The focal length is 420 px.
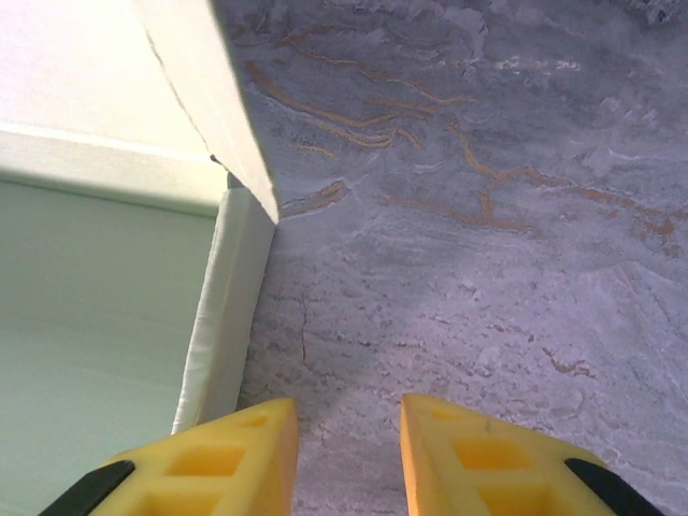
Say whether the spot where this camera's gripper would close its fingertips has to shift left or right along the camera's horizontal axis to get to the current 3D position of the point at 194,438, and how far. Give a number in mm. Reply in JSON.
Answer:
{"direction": "left", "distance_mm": 27}

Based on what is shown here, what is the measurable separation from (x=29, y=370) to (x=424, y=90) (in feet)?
0.475

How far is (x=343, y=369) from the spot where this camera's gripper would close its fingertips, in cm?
3.2

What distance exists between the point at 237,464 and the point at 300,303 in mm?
60

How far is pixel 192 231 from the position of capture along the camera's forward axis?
12.1 cm

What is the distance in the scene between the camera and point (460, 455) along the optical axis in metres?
0.072

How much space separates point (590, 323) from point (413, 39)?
0.101m

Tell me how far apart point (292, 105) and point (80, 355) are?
0.098m

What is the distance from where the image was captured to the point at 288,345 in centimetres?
12.7

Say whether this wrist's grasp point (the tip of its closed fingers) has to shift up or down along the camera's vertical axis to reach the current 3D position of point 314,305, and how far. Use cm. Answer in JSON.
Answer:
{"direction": "up", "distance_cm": 2.1}

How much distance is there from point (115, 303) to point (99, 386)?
0.024m

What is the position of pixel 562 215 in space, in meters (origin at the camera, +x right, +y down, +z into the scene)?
(0.064, -0.013, 0.123)

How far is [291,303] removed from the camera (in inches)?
5.04

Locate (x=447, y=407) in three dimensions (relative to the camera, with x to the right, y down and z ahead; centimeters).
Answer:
(2.0, 3.0, 8.3)

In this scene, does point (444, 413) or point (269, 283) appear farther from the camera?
point (269, 283)

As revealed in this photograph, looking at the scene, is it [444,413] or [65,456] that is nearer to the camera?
[444,413]

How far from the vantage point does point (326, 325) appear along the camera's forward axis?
12.7 centimetres

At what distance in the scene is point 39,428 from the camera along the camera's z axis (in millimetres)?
120

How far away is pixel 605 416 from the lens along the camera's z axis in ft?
0.389

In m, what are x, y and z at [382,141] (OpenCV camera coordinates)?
(0.011, -0.036, 0.129)

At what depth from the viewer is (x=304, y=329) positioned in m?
0.127

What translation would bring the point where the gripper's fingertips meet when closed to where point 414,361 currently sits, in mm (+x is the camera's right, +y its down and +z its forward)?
(19, -5, 31)

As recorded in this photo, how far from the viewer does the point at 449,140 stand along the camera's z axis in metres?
0.128

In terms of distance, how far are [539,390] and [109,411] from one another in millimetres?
124
